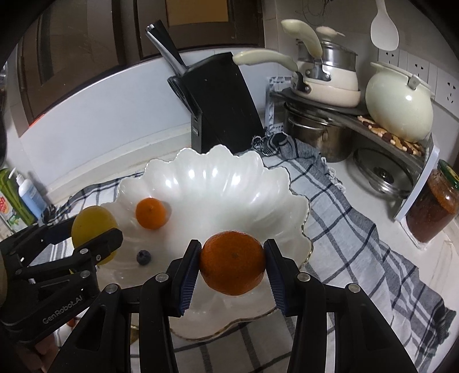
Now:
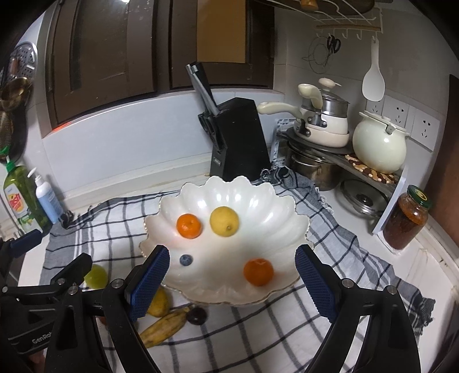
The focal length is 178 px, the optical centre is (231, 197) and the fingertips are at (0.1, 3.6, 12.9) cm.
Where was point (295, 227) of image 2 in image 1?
[289, 211]
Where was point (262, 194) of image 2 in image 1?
[246, 167]
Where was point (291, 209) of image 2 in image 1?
[284, 186]
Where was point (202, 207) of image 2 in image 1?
[171, 188]
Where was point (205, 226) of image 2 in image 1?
[173, 212]
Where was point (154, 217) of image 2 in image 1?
[112, 204]
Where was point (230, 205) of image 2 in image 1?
[207, 183]
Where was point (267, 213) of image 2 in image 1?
[253, 191]
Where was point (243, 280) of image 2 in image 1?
[211, 287]
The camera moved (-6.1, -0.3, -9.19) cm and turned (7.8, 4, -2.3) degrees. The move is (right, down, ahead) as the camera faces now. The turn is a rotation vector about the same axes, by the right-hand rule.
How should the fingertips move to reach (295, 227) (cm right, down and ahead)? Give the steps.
In image 1: (289, 211)
Lens distortion: too large to triangulate
Depth by eye ≈ 30.7 cm
Right of the camera ≈ 11.7 cm
Down from the camera ≈ 5.5 cm
From the fingertips = (right, down, depth) − fingertips = (11.7, 5.5, 30.7) − (0.1, 3.6, 12.9) = (11.6, 1.9, 17.8) cm
Is that point where the fingertips would close? no
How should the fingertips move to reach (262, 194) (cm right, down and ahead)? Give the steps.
In image 1: (246, 167)
Lens distortion: small
Without the rotation = (246, 167) rotated by (-7.8, -4, 2.3) degrees = (234, 192)
Parallax in x = 234 − 262 = -28 px
Pixels from centre = 234 − 231 = 3 px
Depth = (focal length × move right − pixels from centre × move ahead) ÷ parallax = (178 × (-6.1) − 3 × (-9.19)) ÷ (-28) = (-1085.8 − (-27.57)) ÷ (-28) = -1058.23 ÷ (-28) = 37.8 cm
Right of the camera = (x − centre x) × depth ÷ focal length = (262 − 231) × 37.8 ÷ 178 = 6.6 cm
Down from the camera = (y − centre y) × depth ÷ focal length = (194 − 197) × 37.8 ÷ 178 = -0.6 cm
From the fingertips = (right, down, depth) − fingertips = (6.6, -0.6, 37.8) − (0.1, 3.6, 12.9) = (6.5, -4.2, 24.9) cm
Is that point where the fingertips would close? no
